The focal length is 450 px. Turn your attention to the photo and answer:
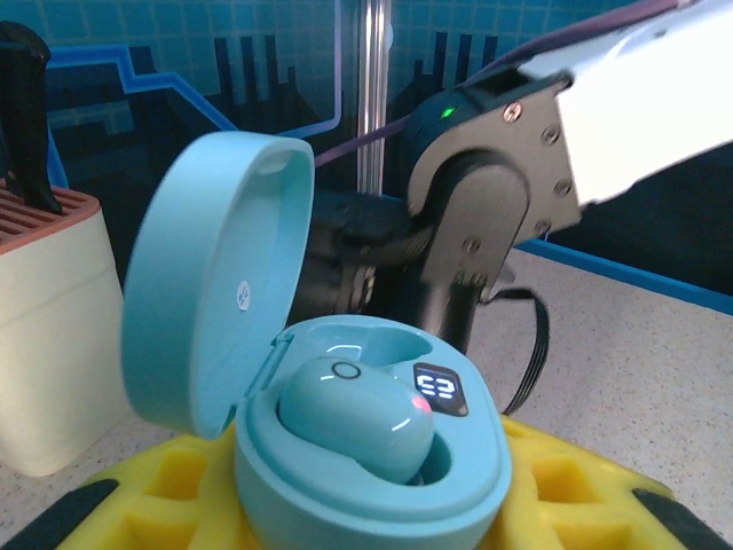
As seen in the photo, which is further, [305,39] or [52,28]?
[305,39]

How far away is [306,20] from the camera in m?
0.67

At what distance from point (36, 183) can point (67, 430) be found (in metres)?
0.20

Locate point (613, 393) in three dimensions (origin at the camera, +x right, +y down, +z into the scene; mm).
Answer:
(257, 124, 459)

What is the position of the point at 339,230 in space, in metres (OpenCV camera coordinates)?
(-0.012, -0.019, 0.197)

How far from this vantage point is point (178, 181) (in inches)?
1.95

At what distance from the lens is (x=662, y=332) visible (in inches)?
21.53

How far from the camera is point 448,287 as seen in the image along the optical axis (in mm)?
188

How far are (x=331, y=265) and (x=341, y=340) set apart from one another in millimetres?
117

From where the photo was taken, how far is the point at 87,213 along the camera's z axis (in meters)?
0.33

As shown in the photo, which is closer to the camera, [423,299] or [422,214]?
[422,214]

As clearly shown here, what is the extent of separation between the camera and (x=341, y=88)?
2.576ft

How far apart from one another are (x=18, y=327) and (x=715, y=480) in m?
0.56

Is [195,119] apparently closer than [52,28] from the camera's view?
No

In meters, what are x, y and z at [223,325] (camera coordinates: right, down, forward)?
(-0.023, 0.008, 0.072)

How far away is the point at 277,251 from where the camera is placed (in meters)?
0.09

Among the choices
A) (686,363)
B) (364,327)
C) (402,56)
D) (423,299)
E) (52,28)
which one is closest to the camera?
(364,327)

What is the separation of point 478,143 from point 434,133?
1.7 centimetres

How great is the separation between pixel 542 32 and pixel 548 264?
338 mm

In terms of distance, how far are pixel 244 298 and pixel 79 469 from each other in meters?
0.40

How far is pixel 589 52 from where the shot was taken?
0.17 meters

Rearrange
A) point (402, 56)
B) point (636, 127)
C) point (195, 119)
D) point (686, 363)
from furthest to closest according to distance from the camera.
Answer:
point (402, 56), point (195, 119), point (686, 363), point (636, 127)

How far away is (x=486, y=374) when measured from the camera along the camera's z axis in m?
0.48
